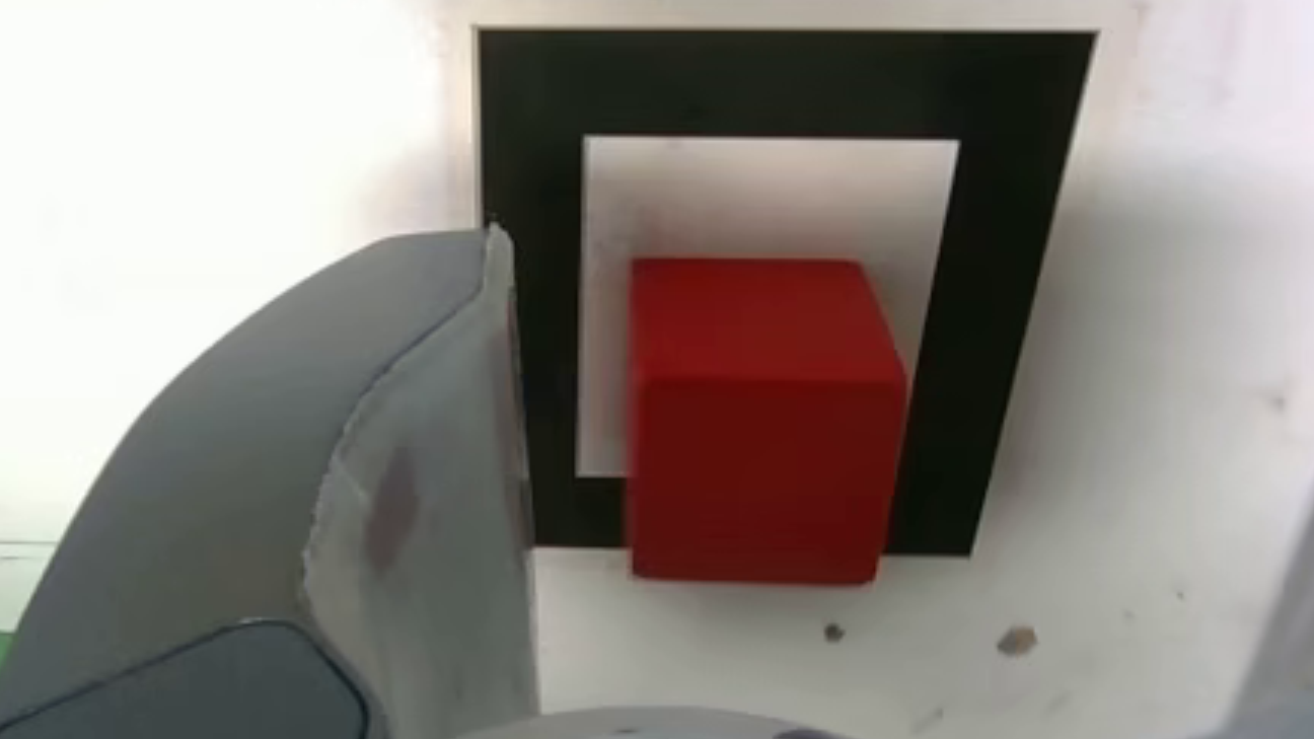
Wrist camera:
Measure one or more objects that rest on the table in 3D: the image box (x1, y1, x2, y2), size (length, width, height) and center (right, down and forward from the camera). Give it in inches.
- red cube: [627, 258, 906, 584]; [1.6, 1.6, 1.6]; [0.6, 0.2, 8.0] in

